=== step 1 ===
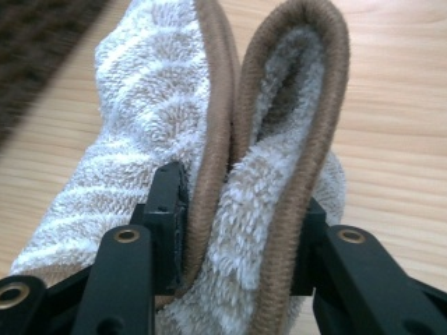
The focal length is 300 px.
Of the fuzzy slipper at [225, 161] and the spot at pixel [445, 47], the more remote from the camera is the spot at pixel [445, 47].
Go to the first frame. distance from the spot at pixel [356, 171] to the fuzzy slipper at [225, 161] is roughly 0.099 m
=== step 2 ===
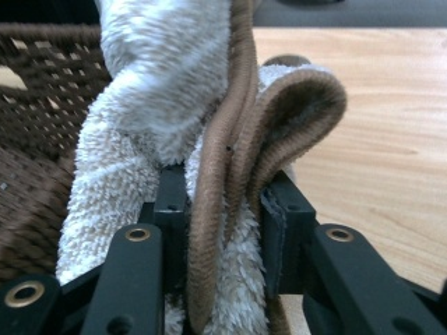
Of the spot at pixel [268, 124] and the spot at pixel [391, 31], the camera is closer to the spot at pixel [268, 124].
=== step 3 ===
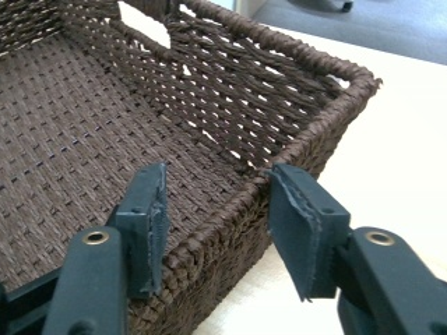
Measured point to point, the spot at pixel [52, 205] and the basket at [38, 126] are 0.089 m apart.
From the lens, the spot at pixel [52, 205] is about 0.221 m away.
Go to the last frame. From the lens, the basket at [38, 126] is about 0.264 m away.
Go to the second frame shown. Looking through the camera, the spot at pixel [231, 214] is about 0.084 m away.
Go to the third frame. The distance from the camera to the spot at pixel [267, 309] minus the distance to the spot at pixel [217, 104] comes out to -0.048 m.
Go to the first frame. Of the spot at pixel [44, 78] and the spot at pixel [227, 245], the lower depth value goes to the spot at pixel [227, 245].
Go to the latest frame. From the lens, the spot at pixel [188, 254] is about 0.089 m away.
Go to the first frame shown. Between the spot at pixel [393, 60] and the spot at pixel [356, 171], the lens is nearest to the spot at pixel [356, 171].
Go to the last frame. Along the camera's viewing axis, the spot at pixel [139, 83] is 0.305 m out.
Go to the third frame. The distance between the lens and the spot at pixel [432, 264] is 0.227 m.
